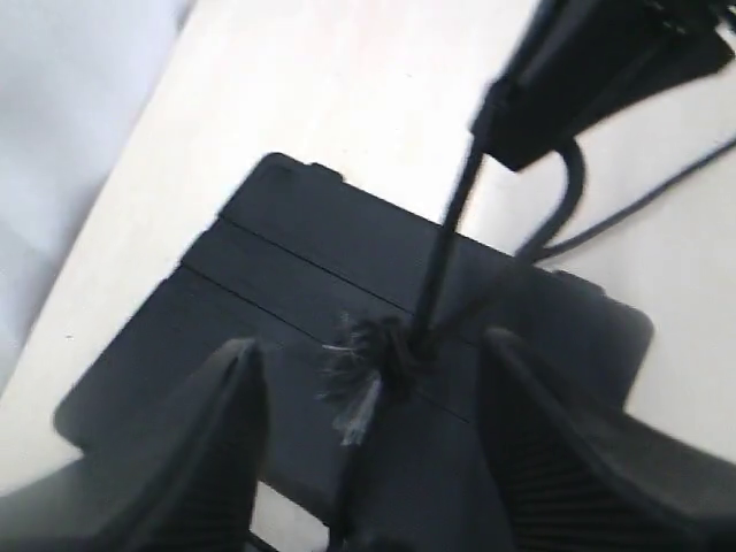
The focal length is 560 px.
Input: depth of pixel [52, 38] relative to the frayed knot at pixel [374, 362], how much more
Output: about 10.6 cm
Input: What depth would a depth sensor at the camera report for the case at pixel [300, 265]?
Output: about 33.1 cm
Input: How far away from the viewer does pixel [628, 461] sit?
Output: about 7.4 cm
